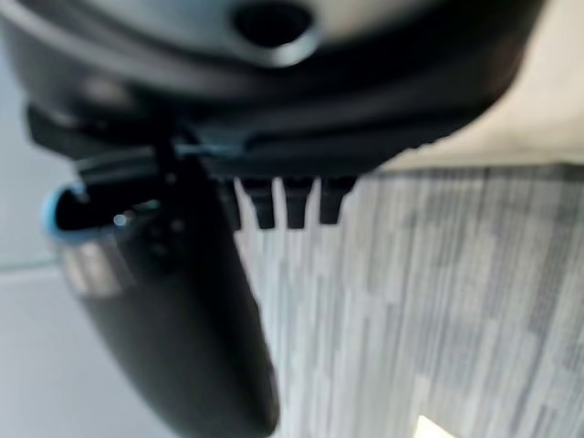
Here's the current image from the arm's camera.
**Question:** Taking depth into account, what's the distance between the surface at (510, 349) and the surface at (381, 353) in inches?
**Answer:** 15.9 inches

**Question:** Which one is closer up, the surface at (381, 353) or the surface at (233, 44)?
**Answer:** the surface at (233, 44)

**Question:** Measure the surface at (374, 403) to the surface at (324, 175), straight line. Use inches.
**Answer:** 46.1 inches

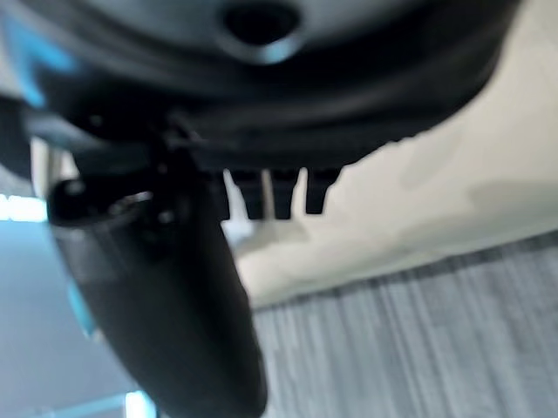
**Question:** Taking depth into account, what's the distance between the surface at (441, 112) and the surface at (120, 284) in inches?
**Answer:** 3.2 inches

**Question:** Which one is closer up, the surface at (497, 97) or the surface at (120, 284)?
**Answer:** the surface at (120, 284)

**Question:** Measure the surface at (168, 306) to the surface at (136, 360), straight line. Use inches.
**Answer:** 0.8 inches

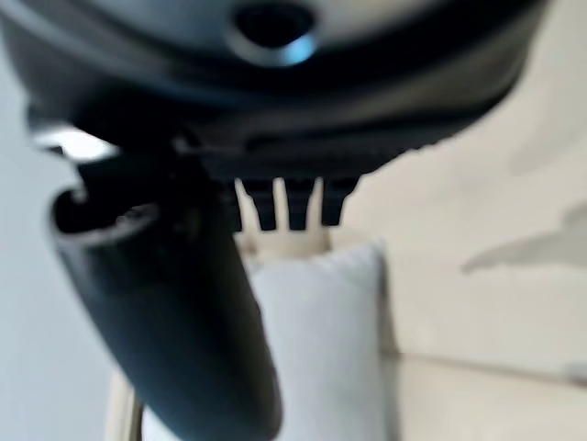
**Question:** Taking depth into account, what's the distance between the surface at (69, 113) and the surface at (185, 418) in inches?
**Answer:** 3.4 inches

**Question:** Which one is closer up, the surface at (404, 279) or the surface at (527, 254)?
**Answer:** the surface at (527, 254)

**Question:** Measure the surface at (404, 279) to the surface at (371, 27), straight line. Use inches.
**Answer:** 15.9 inches

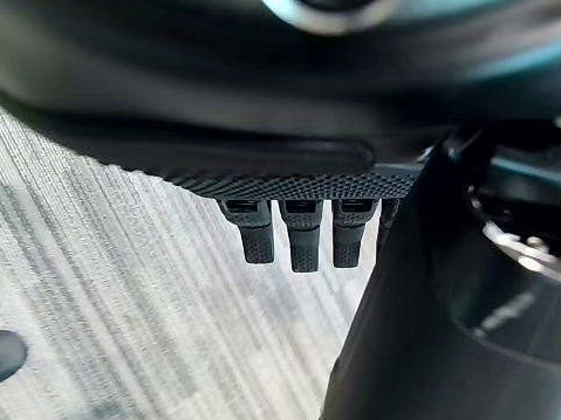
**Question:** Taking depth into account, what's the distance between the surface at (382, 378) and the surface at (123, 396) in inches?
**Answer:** 25.2 inches

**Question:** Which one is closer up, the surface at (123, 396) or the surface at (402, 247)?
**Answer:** the surface at (402, 247)

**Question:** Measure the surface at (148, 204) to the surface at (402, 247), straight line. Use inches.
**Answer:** 24.7 inches

